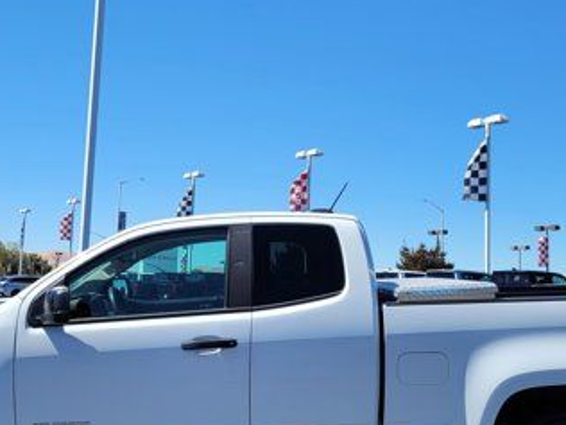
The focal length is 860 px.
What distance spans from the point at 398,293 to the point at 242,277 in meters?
0.89

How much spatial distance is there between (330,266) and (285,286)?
0.93ft

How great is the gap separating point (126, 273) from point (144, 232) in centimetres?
26

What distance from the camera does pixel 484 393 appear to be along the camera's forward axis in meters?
4.69

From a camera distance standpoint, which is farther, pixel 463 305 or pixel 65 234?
pixel 65 234

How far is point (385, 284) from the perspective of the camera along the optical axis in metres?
5.28

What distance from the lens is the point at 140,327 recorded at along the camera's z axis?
15.6 feet

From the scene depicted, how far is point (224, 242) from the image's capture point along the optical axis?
5.04 metres

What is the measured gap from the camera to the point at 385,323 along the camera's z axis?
4771mm

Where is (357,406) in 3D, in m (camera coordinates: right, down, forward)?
(0.40, 1.04, 4.68)

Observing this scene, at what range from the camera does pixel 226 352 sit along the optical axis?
469cm

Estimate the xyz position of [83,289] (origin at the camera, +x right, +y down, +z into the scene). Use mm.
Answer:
(-1149, 443, 4965)

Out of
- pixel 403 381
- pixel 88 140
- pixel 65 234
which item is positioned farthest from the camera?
pixel 65 234

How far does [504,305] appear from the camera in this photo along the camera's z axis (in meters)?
4.81

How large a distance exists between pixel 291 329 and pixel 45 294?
1.36m

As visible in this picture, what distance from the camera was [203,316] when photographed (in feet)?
15.7

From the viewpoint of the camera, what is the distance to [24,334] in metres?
4.73

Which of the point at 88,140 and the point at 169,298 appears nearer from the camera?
the point at 169,298

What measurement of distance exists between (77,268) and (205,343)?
0.89 m

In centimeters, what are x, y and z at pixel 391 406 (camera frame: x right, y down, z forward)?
(58, 104, 470)

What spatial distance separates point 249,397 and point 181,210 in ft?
93.7

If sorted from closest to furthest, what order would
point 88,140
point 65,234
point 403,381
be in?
point 403,381 < point 88,140 < point 65,234

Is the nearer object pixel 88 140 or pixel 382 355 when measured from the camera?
pixel 382 355
